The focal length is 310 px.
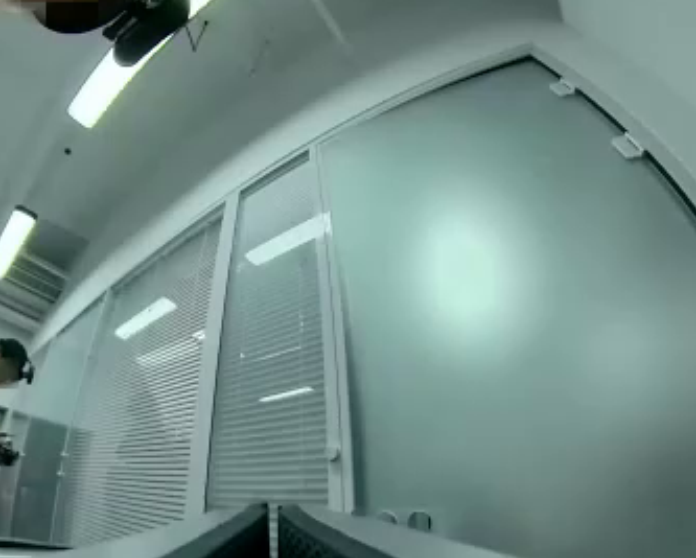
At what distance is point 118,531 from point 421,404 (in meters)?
1.18

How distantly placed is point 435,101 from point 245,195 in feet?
2.91

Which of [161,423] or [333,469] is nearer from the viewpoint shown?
[333,469]

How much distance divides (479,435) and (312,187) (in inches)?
38.55

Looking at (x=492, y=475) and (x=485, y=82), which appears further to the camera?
(x=485, y=82)

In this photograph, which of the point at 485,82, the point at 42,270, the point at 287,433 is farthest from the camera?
the point at 42,270

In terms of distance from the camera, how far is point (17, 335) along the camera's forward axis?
2.92 meters

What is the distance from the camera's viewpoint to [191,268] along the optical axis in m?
1.38

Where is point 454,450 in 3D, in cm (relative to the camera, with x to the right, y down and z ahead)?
(20.7, 30.0, 52.8)

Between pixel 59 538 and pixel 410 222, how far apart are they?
213.6 cm

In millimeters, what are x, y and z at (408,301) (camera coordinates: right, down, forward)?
(141, 51, 749)

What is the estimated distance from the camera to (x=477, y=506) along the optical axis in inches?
17.90

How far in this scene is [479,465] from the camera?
49.6 cm

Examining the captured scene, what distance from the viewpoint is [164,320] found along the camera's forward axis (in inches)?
49.73

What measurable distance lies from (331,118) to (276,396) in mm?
1203

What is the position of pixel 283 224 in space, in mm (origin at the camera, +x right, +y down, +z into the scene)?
(-231, -204, 1156)

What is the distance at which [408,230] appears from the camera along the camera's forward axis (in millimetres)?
866

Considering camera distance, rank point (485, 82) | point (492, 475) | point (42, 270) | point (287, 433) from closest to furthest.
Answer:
point (492, 475), point (287, 433), point (485, 82), point (42, 270)

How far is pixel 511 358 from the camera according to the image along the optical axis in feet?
1.91

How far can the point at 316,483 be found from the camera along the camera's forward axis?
58.1cm

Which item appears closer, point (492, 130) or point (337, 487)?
point (337, 487)

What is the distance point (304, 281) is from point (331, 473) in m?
0.55

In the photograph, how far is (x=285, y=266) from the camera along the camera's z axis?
1.02m
